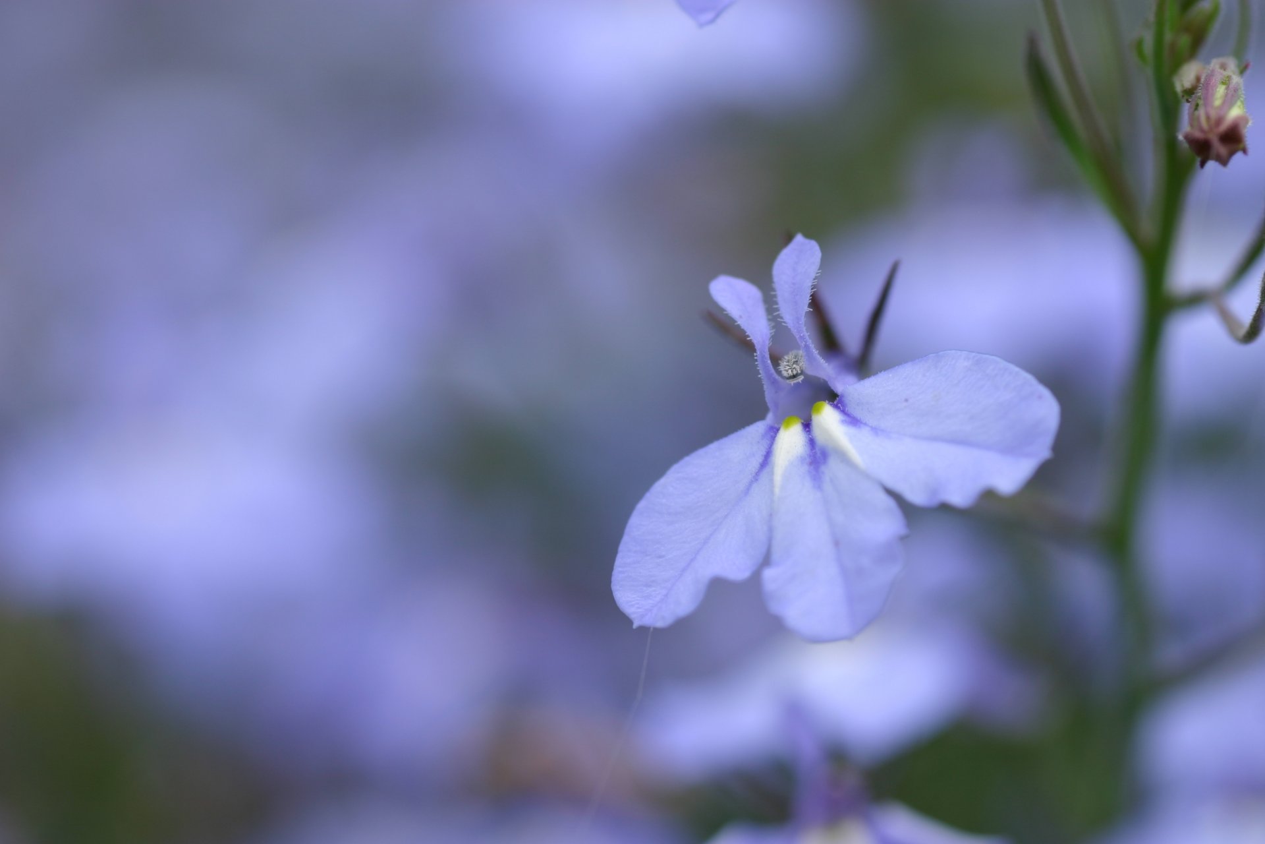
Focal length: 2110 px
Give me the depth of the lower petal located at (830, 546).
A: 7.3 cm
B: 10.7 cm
A
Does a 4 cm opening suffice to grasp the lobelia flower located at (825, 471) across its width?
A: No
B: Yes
B
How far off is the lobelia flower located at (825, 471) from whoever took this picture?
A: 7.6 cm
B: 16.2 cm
A
